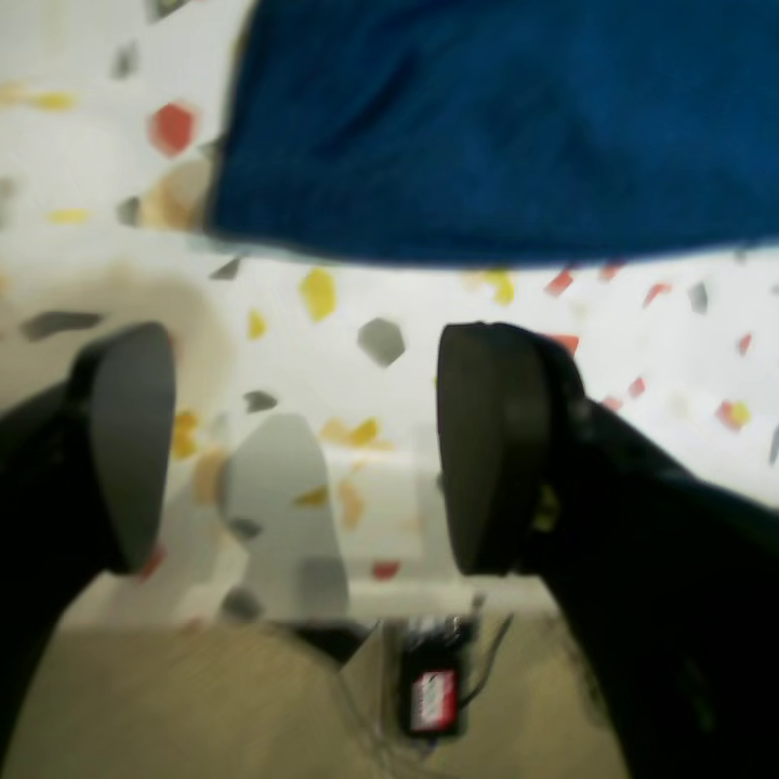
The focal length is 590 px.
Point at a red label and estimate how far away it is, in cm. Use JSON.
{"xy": [430, 698], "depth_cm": 98.3}
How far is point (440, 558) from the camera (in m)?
0.163
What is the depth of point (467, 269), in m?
0.181
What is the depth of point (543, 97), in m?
0.181
